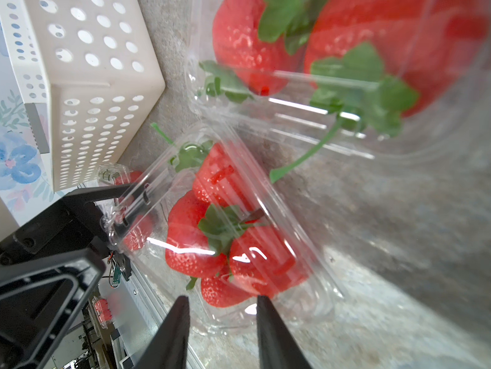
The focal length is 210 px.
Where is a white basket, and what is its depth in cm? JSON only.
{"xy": [83, 57], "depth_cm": 13.6}
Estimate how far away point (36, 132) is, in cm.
33.5
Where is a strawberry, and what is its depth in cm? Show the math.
Location: (216, 289)
Endpoints: (216, 275), (232, 305)
Size in the image = sqrt((232 - 216)^2 + (305 - 275)^2) = 34 px
Physical size ≈ 1.8 cm
Distance from the camera = focal length * physical size / size in the image = 210 * 1.8 / 34 = 11.1 cm
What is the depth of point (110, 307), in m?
0.731
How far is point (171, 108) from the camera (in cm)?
18.2
